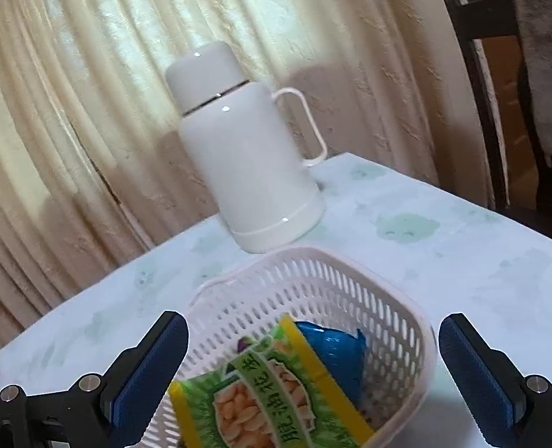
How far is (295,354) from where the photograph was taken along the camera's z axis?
0.515 feet

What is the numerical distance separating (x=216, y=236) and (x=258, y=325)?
267 mm

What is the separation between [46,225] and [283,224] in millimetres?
911

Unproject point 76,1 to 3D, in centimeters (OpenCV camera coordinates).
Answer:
(-59.6, -62.4, 62.8)

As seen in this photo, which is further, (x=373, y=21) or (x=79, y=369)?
(x=373, y=21)

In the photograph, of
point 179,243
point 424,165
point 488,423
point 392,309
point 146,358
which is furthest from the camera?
point 424,165

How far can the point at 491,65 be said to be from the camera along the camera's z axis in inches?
40.37

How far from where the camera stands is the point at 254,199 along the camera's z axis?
0.360 metres

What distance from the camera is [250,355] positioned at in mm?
164

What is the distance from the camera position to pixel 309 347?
0.158 metres

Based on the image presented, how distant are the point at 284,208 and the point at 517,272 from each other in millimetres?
249

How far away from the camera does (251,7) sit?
2.498ft

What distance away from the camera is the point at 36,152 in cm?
73.1

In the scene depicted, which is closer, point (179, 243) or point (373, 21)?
point (179, 243)

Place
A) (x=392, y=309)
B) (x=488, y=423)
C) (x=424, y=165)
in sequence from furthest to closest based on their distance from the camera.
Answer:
1. (x=424, y=165)
2. (x=392, y=309)
3. (x=488, y=423)

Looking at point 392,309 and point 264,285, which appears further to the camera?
point 264,285

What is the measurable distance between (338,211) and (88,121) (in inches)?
30.09

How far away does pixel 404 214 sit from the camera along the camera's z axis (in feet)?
1.048

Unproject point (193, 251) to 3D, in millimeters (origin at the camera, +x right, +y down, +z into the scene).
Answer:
(-124, 41, 474)

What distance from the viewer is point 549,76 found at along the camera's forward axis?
0.376m

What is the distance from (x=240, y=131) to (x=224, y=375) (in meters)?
0.246

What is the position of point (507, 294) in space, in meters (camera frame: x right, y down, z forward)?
(0.158, 0.050, 0.178)

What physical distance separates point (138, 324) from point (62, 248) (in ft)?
2.467
